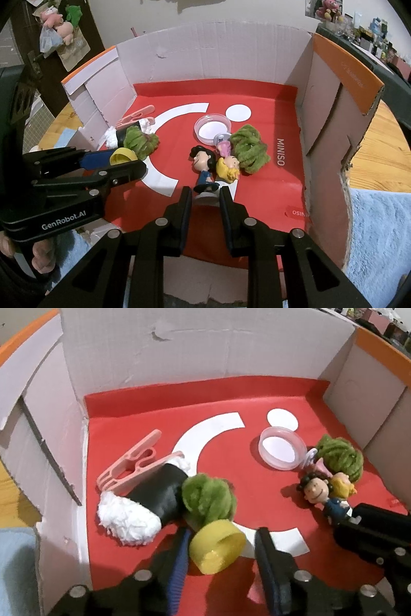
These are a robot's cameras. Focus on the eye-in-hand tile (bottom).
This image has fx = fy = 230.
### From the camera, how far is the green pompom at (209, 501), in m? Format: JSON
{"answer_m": 0.115}

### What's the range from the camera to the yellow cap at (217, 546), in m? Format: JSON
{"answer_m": 0.104}

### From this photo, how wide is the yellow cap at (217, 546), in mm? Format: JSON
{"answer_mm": 28}

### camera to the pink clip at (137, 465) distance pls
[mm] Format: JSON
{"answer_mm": 142}

